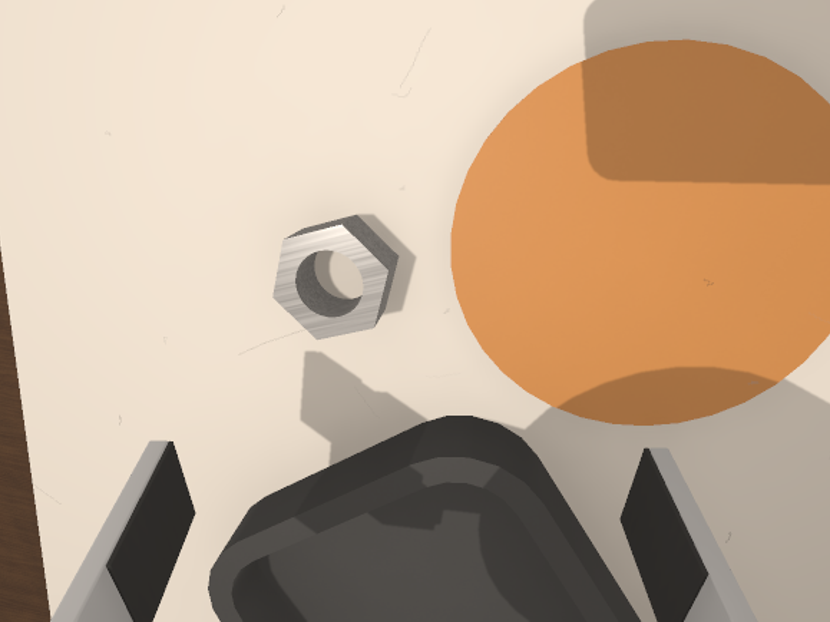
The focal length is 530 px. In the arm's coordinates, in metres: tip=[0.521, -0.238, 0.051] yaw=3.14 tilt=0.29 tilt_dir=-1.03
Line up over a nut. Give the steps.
Nut: at (314, 297)
Going straight down, the gripper lands at: (430, 391)
Offset right in the image ~ -0.029 m
Offset up in the image ~ 0.028 m
Image right, in the arm's axes = (cos(yaw), sin(yaw)) = (cos(3.14), sin(3.14)) = (-1.000, 0.002)
Image up, in the arm's axes = (-sin(yaw), cos(yaw)) = (-0.002, -1.000)
Move = offset right * image right + offset up * image up = -0.029 * (-1.000, 0.002) + 0.028 * (-0.002, -1.000) = (0.029, -0.028) m
New position = tip + move = (0.521, -0.238) + (0.029, -0.028) = (0.550, -0.266) m
Distance to move = sqrt(0.029**2 + (-0.028)**2) = 0.040 m
Lined up already (within 0.02 m)? 0.040 >= 0.02, so no
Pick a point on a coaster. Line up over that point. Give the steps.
Coaster: at (660, 232)
Going straight down, the gripper lands at: (430, 391)
Offset right in the image ~ 0.051 m
Offset up in the image ~ 0.047 m
Image right, in the arm's axes = (cos(yaw), sin(yaw)) = (cos(3.14), sin(3.14)) = (-1.000, 0.002)
Image up, in the arm's axes = (-sin(yaw), cos(yaw)) = (-0.002, -1.000)
Move = offset right * image right + offset up * image up = 0.051 * (-1.000, 0.002) + 0.047 * (-0.002, -1.000) = (-0.051, -0.047) m
New position = tip + move = (0.521, -0.238) + (-0.051, -0.047) = (0.470, -0.285) m
Distance to move = sqrt((-0.051)**2 + (-0.047)**2) = 0.069 m
Lined up already (within 0.02 m)? 0.069 >= 0.02, so no
